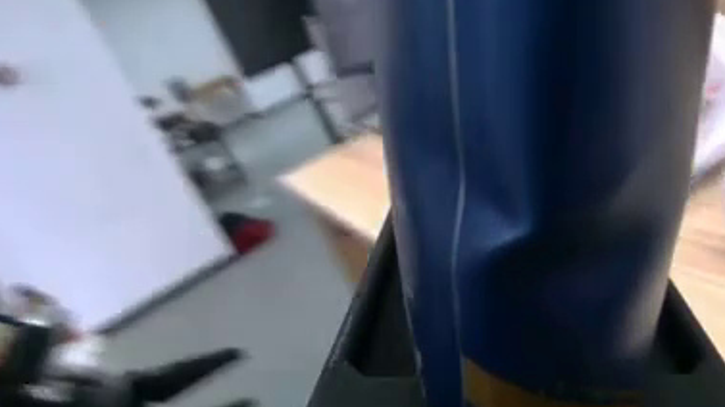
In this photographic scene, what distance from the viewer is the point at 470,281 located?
2.18 inches

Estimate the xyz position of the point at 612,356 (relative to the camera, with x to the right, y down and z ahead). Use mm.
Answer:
(24, 15, 58)

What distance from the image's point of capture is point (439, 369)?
6.3 cm

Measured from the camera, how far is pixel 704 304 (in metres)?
0.364

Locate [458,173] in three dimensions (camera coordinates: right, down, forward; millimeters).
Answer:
(8, -2, 52)

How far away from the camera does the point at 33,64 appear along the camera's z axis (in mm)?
2778

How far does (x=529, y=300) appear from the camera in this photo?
2.13 inches

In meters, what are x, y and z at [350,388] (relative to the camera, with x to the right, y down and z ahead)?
(-0.001, 0.023, 0.079)

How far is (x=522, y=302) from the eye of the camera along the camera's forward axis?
0.178 feet

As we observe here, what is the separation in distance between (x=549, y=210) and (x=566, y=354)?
0.016 meters

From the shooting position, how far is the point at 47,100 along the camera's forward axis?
9.279 ft

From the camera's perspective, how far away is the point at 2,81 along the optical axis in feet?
9.017

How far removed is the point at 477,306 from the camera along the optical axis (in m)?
0.056
